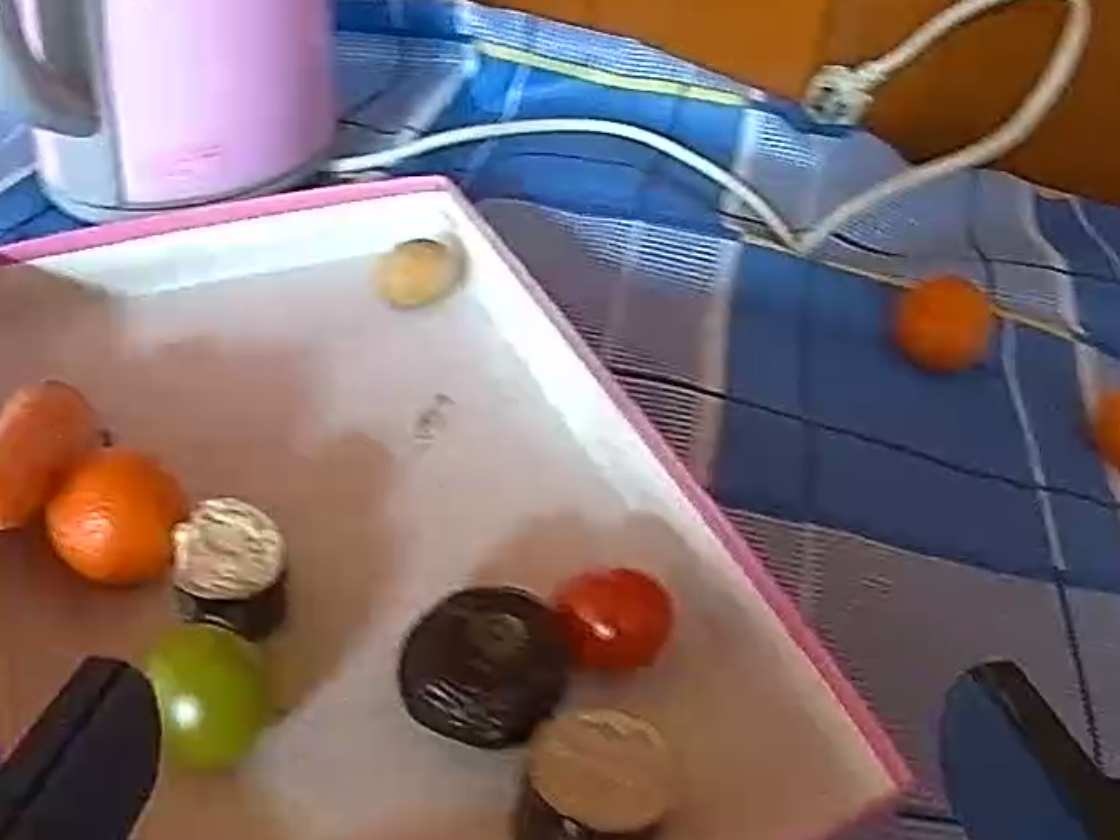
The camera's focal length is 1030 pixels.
> To move the carrot off the picture by the shortest route, should it be slid right or left?
left
> Keeping the red tomato at (617,610) visible while masking the carrot, from which side of the image should a card slide in: left or right?
left
> When handing tools across in bottom-to-top image order, which of the carrot or the red tomato at (617,610) passes over first?
the red tomato
> Sorting the red tomato at (617,610) and the carrot by pixel row counted from the top, largest first, which ends up first in the list: the red tomato at (617,610) or the carrot?
the red tomato
